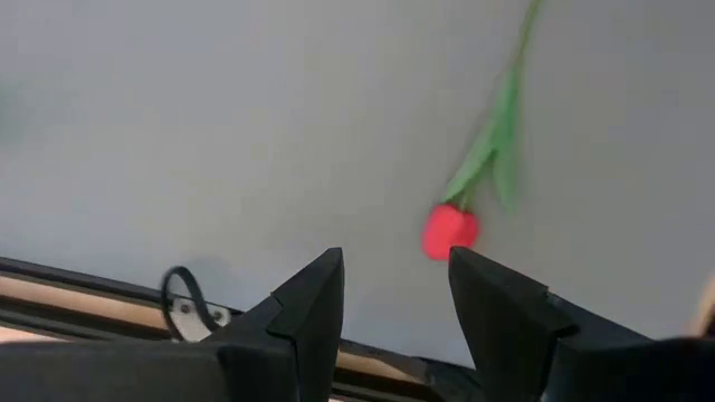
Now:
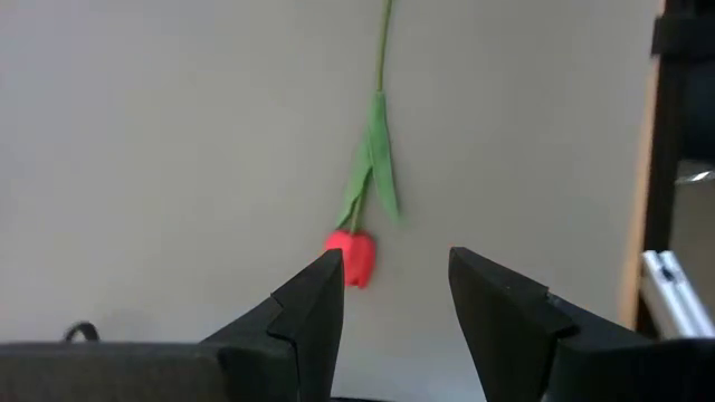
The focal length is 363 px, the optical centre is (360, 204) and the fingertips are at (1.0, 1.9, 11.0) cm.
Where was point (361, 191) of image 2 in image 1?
[479, 170]
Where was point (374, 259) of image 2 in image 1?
[476, 235]
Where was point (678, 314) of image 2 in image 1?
out of view
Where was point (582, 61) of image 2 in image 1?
out of view
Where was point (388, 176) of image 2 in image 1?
[509, 160]
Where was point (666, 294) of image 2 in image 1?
out of view
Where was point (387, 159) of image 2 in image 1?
[512, 143]
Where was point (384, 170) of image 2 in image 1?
[507, 154]
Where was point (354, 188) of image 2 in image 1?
[472, 165]
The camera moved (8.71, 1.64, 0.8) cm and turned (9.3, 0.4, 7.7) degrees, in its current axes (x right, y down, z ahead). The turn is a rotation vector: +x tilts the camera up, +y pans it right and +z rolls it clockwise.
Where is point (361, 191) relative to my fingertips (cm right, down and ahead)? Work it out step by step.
Same point in image 1: (479, 170)
Lens distortion: small
Without the rotation = (479, 170) rotated by (-9.3, -0.4, -7.7) degrees = (474, 214)
Disparity in x = 474 − 361 = 113 px
Pixels from centre = 474 − 360 = 114 px
Depth = (focal length × move right − pixels from centre × move ahead) ÷ disparity = (363 × 8.71 − 114 × 0.8) ÷ 113 = (3161.73 − 91.2) ÷ 113 = 3070.53 ÷ 113 = 27.2 cm
Right of the camera = (x − centre x) × depth ÷ focal length = (361 − 360) × 27.2 ÷ 363 = 0.1 cm
Down from the camera = (y − centre y) × depth ÷ focal length = (191 − 204) × 27.2 ÷ 363 = -1.0 cm
From the fingertips = (right, down, depth) − fingertips = (0.1, -1.0, 27.2) − (1.0, 1.9, 11.0) = (-0.9, -2.9, 16.2) cm
Between the fingers? no
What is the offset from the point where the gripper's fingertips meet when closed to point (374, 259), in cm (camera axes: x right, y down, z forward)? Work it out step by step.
Same point in image 1: (476, 235)
Lens distortion: small
Without the rotation = (476, 235) rotated by (-9.3, -0.4, -7.7) degrees = (483, 279)
Disparity in x = 483 − 374 = 109 px
Pixels from centre = 483 − 360 = 123 px
Depth = (focal length × move right − pixels from centre × move ahead) ÷ disparity = (363 × 8.71 − 123 × 0.8) ÷ 109 = (3161.73 − 98.4) ÷ 109 = 3063.33 ÷ 109 = 28.1 cm
Right of the camera = (x − centre x) × depth ÷ focal length = (374 − 360) × 28.1 ÷ 363 = 1.1 cm
Down from the camera = (y − centre y) × depth ÷ focal length = (259 − 204) × 28.1 ÷ 363 = 4.3 cm
From the fingertips = (right, down, depth) − fingertips = (1.1, 4.3, 28.1) − (1.0, 1.9, 11.0) = (0.1, 2.4, 17.1) cm
Between the fingers? no
